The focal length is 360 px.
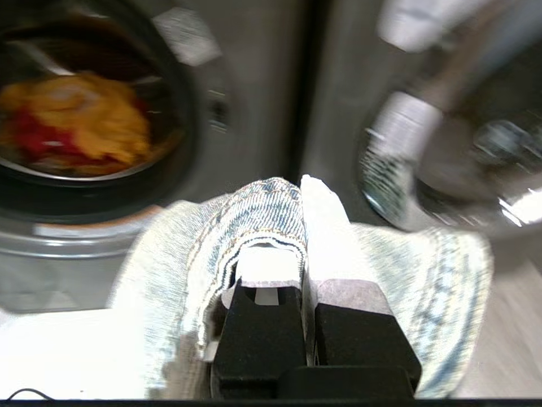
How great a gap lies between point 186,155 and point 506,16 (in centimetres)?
42.1

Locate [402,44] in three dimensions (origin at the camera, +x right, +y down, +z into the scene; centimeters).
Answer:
(13.3, -16.0, 37.4)

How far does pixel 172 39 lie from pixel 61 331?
2.585 ft

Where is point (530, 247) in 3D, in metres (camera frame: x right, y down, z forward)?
(0.572, 0.096, 0.818)

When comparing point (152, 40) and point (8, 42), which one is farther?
point (8, 42)

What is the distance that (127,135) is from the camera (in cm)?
82.4

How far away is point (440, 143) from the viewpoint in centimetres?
50.5

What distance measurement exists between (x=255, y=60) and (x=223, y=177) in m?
0.219

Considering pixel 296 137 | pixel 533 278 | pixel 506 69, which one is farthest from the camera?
pixel 533 278

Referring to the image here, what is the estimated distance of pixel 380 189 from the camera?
577mm

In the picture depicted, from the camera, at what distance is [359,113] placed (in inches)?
17.85

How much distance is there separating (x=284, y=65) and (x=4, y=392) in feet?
2.980

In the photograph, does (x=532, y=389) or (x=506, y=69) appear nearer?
(x=506, y=69)

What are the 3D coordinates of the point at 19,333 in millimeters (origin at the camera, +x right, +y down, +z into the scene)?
(-610, 315, 870)

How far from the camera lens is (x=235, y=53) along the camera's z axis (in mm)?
416

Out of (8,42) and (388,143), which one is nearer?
(388,143)

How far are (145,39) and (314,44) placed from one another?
0.629 ft

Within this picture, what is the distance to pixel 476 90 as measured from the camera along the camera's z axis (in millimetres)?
433

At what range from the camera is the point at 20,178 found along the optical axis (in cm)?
64.1

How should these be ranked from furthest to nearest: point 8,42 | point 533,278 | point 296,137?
point 533,278 → point 8,42 → point 296,137

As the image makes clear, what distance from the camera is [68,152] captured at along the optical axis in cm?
79.4

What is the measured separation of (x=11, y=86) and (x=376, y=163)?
0.780m

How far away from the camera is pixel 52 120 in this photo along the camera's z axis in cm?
78.7
